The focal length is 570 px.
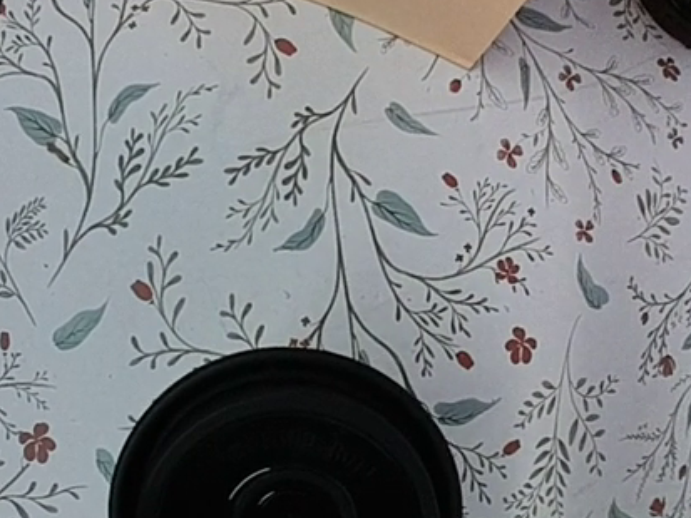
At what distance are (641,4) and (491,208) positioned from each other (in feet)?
0.598

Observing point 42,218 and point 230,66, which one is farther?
point 230,66

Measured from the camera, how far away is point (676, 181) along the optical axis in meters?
0.287

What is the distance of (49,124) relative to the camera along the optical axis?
23.8 centimetres

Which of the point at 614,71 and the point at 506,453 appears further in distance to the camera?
the point at 614,71

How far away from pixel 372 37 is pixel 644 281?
18.7 cm

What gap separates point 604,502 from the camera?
0.257 metres

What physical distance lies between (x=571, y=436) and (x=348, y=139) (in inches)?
7.05

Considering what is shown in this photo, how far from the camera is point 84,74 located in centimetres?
24.4

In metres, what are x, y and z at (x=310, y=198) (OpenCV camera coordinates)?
(-0.015, -0.027, 0.252)

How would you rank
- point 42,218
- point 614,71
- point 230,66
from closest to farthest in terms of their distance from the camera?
point 42,218, point 230,66, point 614,71

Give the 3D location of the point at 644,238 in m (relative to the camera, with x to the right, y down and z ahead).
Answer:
(0.161, -0.013, 0.278)

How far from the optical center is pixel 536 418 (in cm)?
25.6

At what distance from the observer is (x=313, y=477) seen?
0.387ft

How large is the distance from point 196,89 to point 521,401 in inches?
8.29

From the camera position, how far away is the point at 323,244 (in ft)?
0.822

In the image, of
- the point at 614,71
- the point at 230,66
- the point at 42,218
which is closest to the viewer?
the point at 42,218

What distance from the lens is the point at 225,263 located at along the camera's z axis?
24.3cm

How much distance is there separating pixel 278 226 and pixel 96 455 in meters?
0.131

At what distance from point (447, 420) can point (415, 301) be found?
56 millimetres

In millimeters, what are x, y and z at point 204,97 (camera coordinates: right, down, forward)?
(-64, -75, 251)

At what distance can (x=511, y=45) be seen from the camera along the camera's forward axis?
0.280 meters

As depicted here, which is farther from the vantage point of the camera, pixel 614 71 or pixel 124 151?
pixel 614 71
